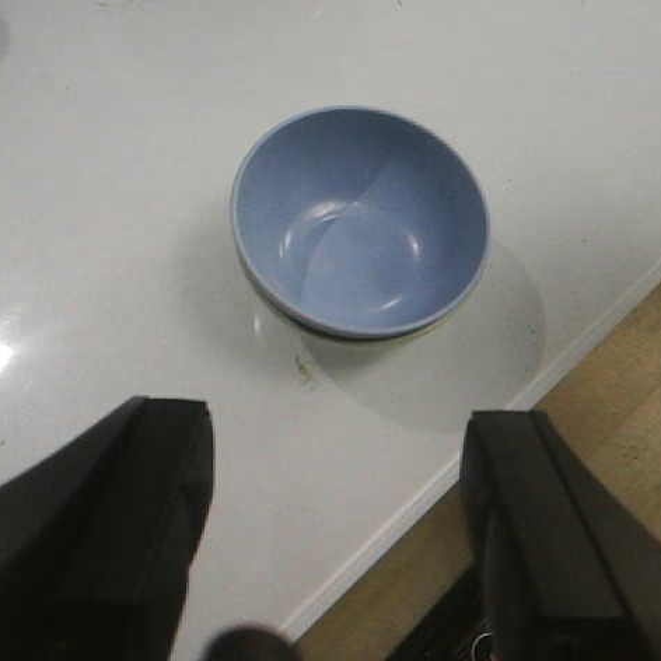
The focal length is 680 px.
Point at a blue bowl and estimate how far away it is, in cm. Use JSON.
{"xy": [360, 220], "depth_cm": 40.8}
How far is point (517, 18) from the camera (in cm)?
50.6
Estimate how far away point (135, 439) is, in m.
0.101
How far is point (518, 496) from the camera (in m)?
0.090
